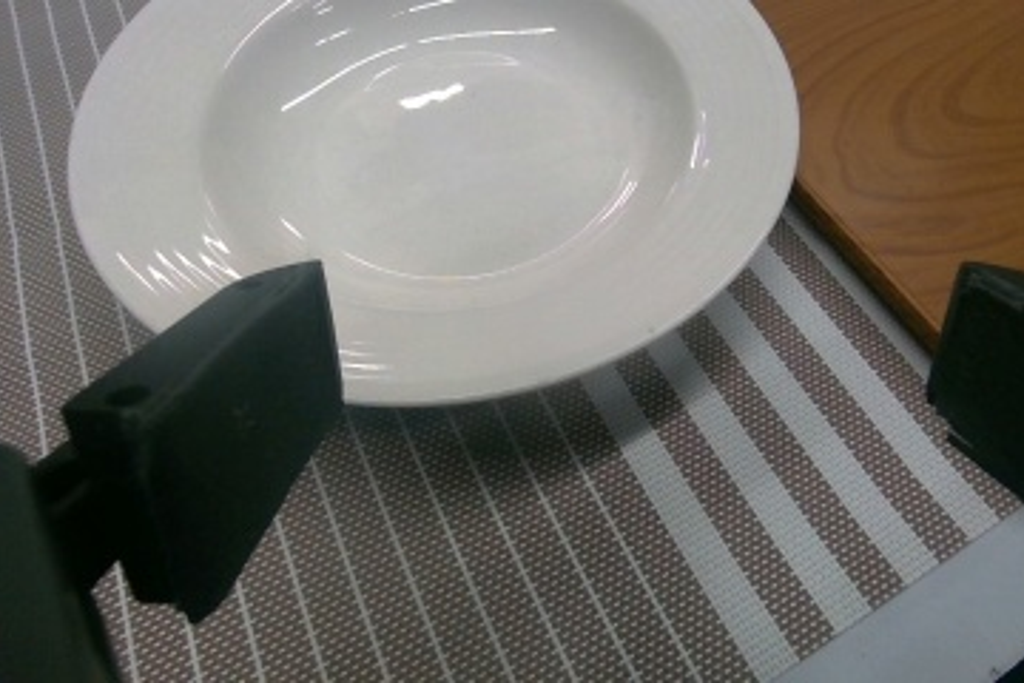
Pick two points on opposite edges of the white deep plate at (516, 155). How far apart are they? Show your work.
Actual span ≈ 19.5 cm
Opposite edges: (72, 202), (783, 202)
Span in pixels = 783 - 72 = 711 px
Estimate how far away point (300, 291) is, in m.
0.078
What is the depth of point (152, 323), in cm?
15.0
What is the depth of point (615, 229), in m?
0.194
